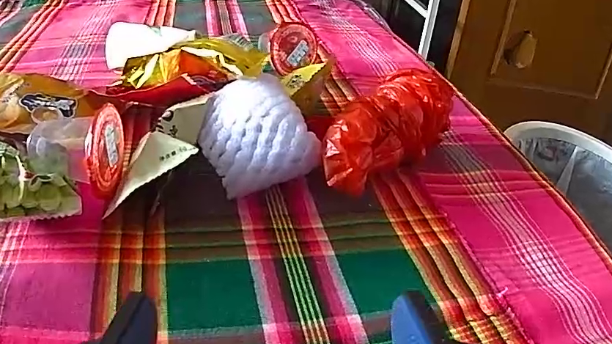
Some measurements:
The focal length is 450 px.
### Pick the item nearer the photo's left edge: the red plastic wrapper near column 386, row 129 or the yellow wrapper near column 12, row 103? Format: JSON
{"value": "the yellow wrapper"}

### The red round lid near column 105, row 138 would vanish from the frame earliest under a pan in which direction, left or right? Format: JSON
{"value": "right"}

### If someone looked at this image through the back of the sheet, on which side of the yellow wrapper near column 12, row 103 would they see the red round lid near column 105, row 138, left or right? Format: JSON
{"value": "left"}

